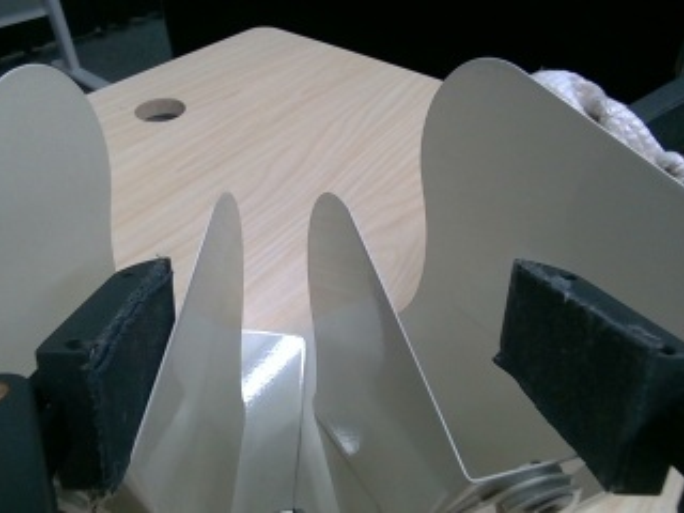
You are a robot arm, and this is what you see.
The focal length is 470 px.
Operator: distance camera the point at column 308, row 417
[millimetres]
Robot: 240
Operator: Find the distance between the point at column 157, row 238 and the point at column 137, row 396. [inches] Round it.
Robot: 11
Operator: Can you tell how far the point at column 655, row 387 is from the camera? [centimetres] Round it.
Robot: 7
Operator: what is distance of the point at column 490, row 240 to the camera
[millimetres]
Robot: 161
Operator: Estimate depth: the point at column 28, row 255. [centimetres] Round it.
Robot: 12
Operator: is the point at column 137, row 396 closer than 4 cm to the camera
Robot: no
